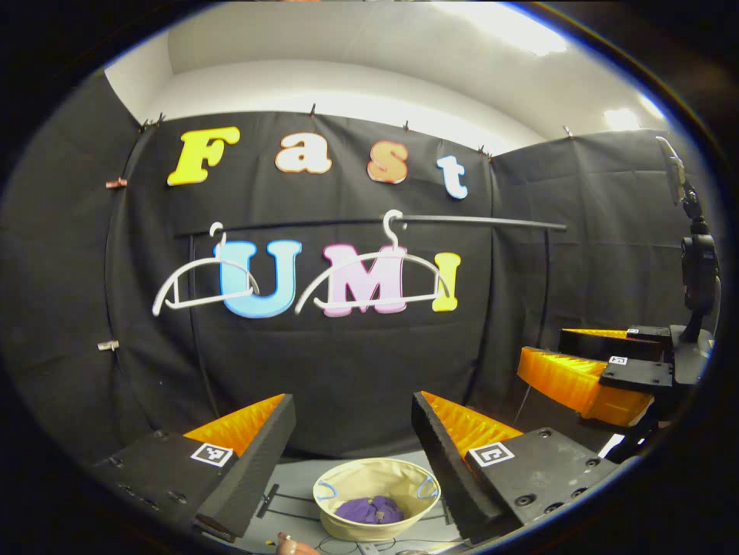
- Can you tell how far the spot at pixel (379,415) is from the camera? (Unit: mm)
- Close to 994 mm.
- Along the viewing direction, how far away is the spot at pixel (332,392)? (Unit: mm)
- Roughly 921 mm.
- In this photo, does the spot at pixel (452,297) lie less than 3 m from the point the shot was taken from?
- Yes.
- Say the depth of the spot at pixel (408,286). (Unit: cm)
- The depth is 103.1 cm.
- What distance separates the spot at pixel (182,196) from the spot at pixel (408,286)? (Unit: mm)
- Somewhere around 1027 mm.
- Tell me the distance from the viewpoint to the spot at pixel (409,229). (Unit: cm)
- Close to 104.2 cm.
